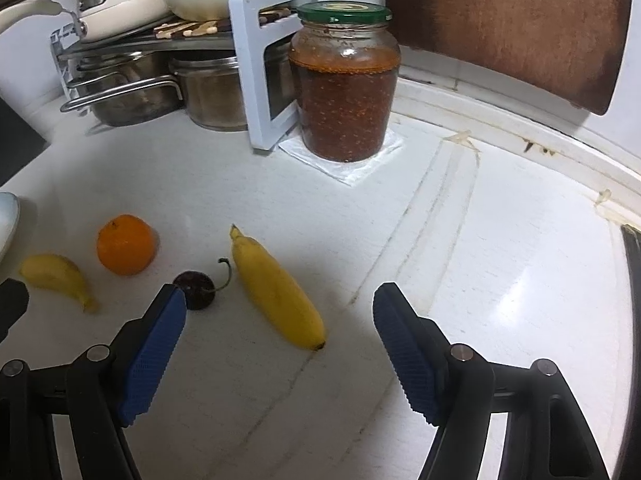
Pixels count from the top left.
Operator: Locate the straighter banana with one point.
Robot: (x=277, y=294)
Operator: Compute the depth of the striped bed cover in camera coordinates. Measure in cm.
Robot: Not in view
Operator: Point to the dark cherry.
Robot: (x=198, y=289)
